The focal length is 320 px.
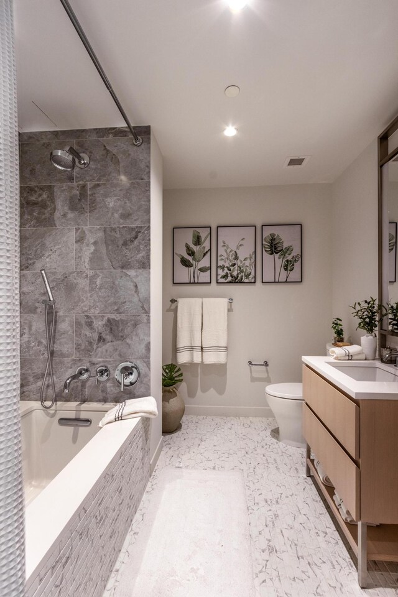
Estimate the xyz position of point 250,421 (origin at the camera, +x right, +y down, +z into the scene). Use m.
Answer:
(0.50, 1.19, 3.05)

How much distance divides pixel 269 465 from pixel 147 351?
47.7 inches

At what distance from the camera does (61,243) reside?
7.07 ft

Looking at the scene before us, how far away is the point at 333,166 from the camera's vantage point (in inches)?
108

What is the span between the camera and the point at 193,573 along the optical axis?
4.51 feet

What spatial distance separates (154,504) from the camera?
1839 millimetres

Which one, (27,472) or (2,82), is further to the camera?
(27,472)

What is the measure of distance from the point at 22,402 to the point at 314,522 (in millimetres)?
1918

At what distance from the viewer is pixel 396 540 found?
4.62 feet

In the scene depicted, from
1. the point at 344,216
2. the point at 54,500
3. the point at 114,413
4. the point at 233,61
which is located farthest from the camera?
the point at 344,216

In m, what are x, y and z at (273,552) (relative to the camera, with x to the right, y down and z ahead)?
(0.35, 1.20, 1.50)

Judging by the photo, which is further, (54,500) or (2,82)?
(54,500)

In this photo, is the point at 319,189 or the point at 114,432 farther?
the point at 319,189

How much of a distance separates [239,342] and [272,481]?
1.34 meters

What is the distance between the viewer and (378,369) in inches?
76.1

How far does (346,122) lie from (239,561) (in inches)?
100

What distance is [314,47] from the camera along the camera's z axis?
1454mm

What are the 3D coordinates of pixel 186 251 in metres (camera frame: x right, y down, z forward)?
(-0.13, -0.47, 3.20)

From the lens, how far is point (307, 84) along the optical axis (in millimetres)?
1706

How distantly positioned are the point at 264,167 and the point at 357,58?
1247mm

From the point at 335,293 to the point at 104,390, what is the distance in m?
2.21

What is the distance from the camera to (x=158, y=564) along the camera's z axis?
4.65 feet

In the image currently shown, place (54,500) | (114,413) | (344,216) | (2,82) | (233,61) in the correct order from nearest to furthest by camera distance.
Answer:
1. (2,82)
2. (54,500)
3. (233,61)
4. (114,413)
5. (344,216)
